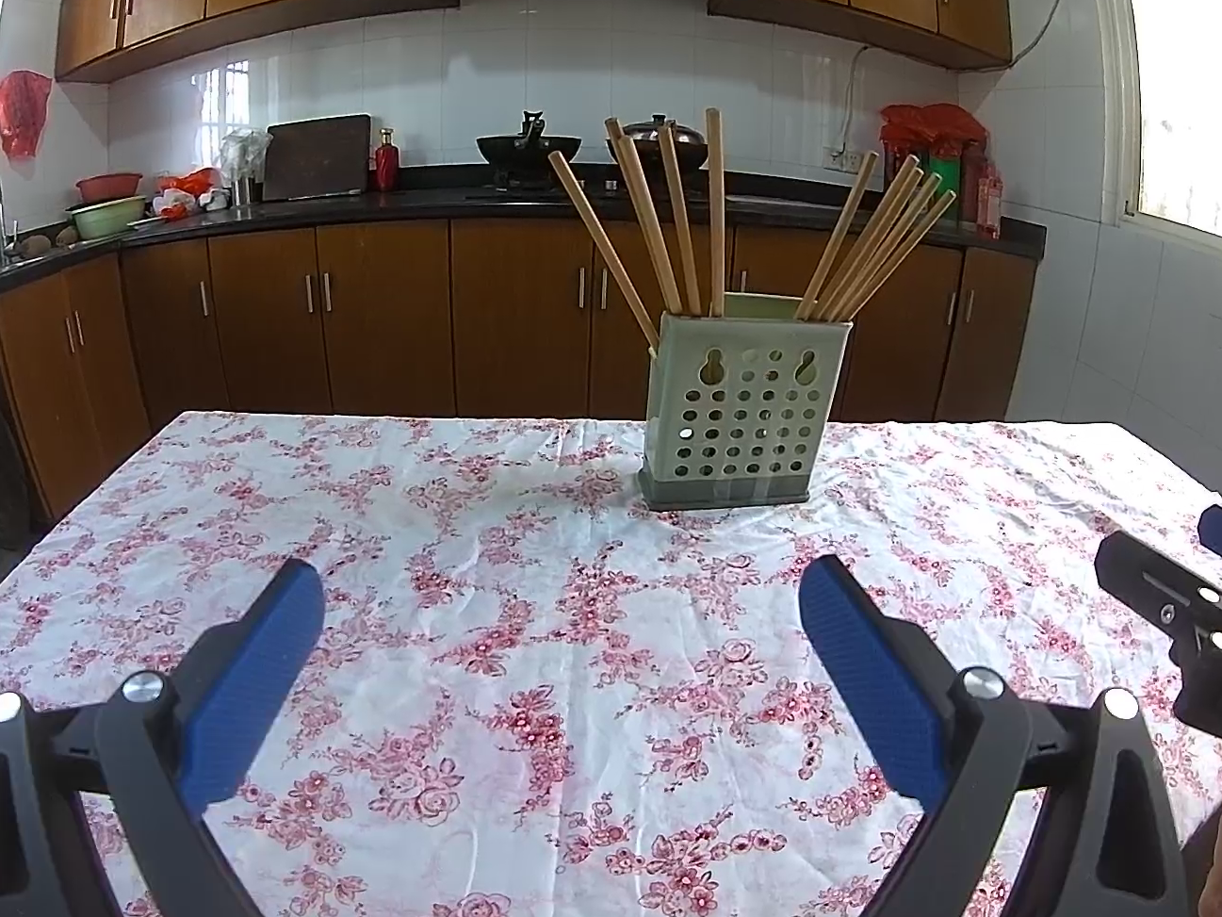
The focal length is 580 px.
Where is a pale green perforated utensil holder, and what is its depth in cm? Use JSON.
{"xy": [742, 387], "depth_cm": 35.3}
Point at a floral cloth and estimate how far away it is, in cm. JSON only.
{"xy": [564, 757], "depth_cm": 20.9}
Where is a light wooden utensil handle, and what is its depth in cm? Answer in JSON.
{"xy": [831, 255], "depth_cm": 30.8}
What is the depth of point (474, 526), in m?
0.36
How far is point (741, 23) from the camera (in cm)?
162.5
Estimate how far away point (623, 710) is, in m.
0.23
